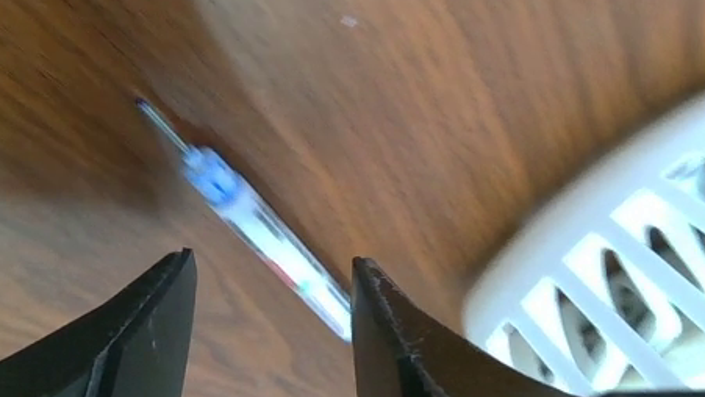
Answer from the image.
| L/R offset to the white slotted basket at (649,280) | 120 mm right |
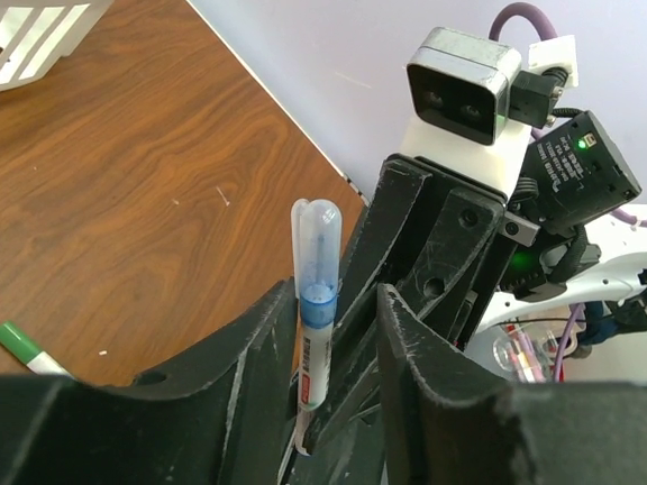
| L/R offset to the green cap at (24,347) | 216 mm left |
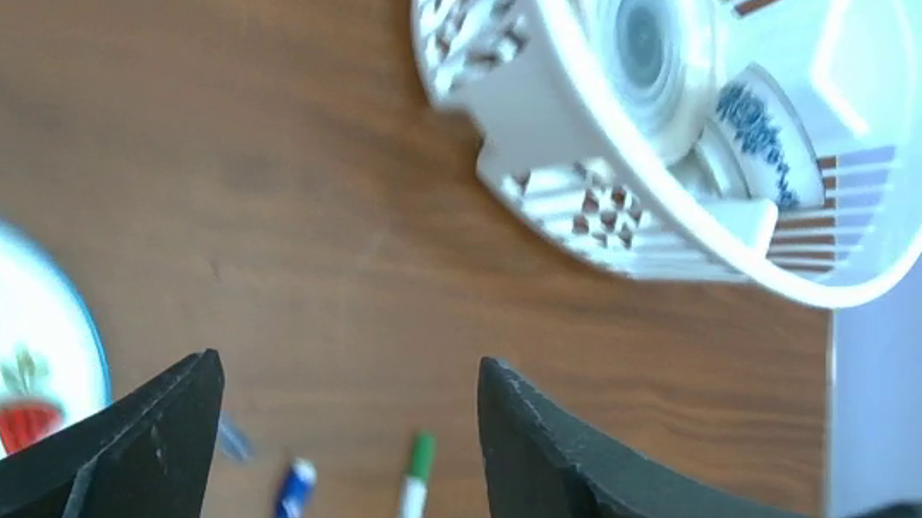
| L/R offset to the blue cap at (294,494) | 45 mm left |
